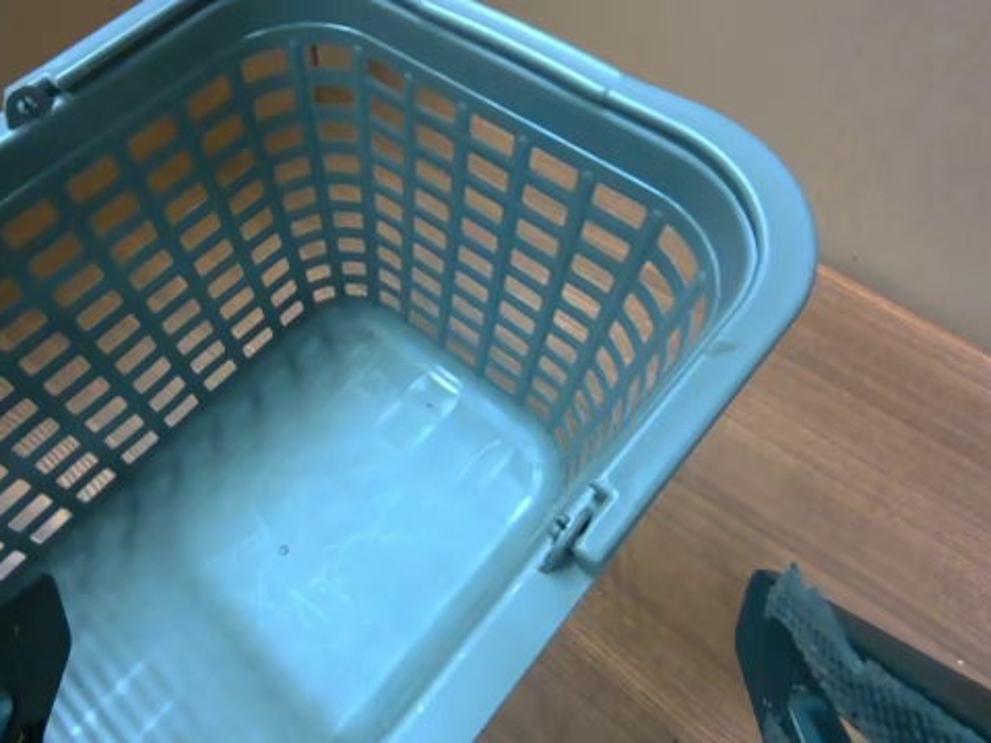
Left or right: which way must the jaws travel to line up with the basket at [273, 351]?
left
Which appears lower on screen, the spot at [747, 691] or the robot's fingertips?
The spot at [747, 691].
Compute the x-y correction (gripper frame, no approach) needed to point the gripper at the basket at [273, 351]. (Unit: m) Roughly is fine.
Left: 0.10 m, down: 0.13 m.
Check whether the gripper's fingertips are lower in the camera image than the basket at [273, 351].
Yes.
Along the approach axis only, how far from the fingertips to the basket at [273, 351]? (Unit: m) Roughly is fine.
Roughly 0.39 m.
